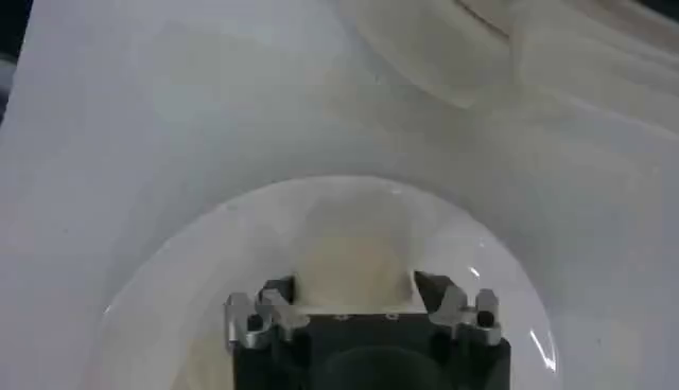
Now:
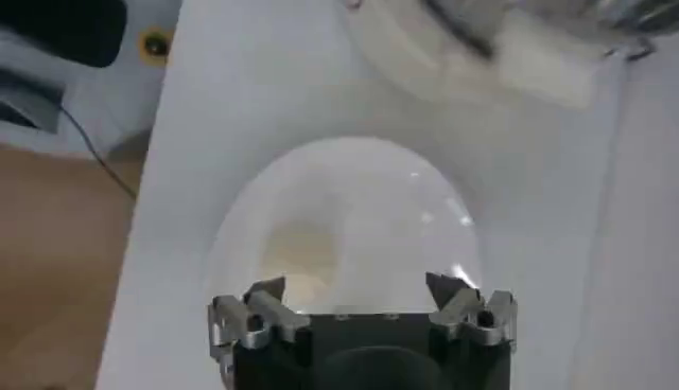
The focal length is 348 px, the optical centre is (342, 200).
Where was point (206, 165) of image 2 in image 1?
[97, 217]
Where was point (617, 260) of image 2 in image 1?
out of view
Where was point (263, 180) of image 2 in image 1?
[193, 244]
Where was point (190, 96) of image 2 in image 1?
[70, 97]
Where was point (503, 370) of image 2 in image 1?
on the gripper
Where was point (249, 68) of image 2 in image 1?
[176, 46]
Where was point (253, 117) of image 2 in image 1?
[181, 130]
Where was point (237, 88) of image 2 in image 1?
[153, 81]
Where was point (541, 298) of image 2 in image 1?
out of view
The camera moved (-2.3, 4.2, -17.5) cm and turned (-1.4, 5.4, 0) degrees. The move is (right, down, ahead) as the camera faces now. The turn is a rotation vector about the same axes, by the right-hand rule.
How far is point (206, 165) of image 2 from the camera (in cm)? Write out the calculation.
Same point in image 1: (97, 217)
Lens distortion: small
Without the rotation = (97, 217) rotated by (1.4, -5.4, 0) degrees = (45, 209)
Disparity in x = 45 - 206 = -161 px
Pixels from centre = 45 - 342 = -297 px
Depth = (focal length * move right - pixels from centre * move ahead) / disparity = (348 * (-2.3) - (-297) * (-17.5)) / (-161) = (-800.4 - 5197.5) / (-161) = -5997.9 / (-161) = 37.3 cm
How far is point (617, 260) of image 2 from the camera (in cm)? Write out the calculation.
Same point in image 1: out of view, so can't triangulate
Depth by eye ~ 46.2 cm
